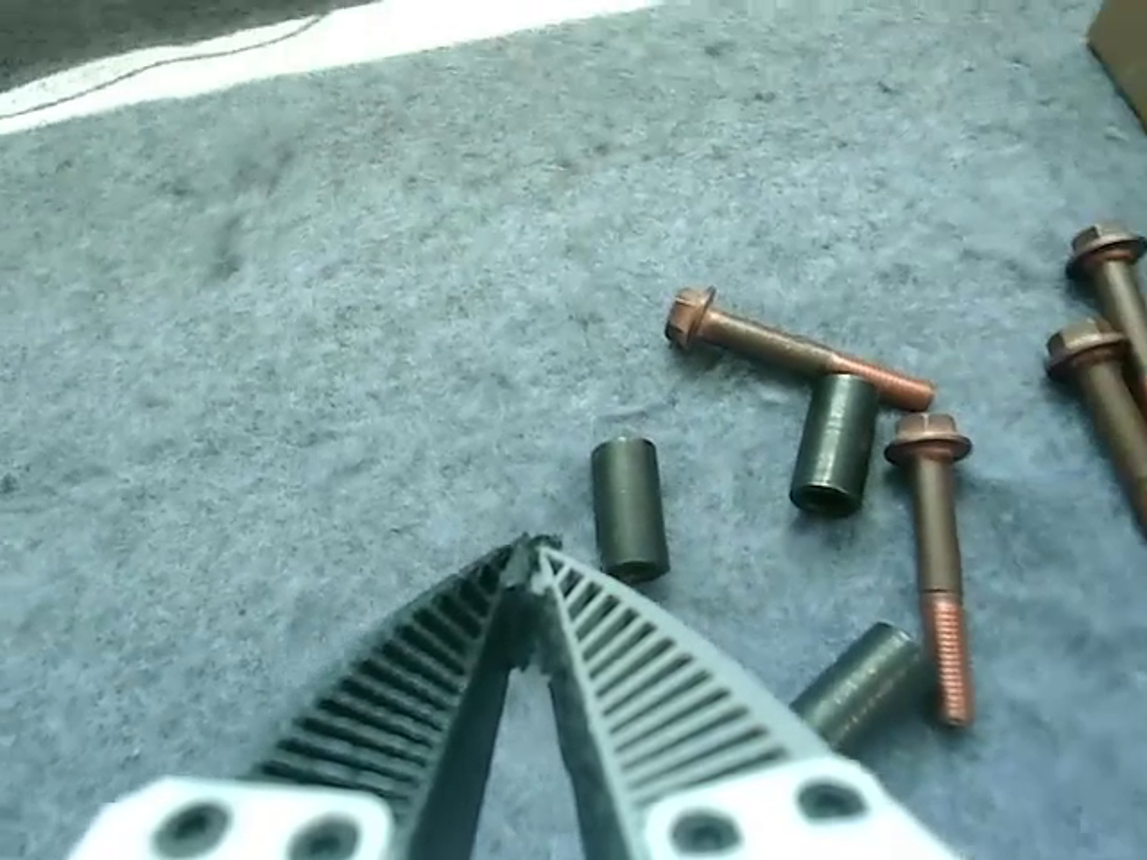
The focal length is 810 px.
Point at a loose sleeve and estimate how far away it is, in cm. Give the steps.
Pixel: (631, 507)
Edge pixels: (595, 514), (662, 507)
Apparent size = sqrt((662 - 595)^2 + (514 - 507)^2) = 67 px
True size: about 1.7 cm
Distance from the camera = focal length * true size / apparent size = 810 * 1.7 / 67 = 20.6 cm
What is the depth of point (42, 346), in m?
0.266
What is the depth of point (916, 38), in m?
0.292
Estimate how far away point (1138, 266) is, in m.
0.239
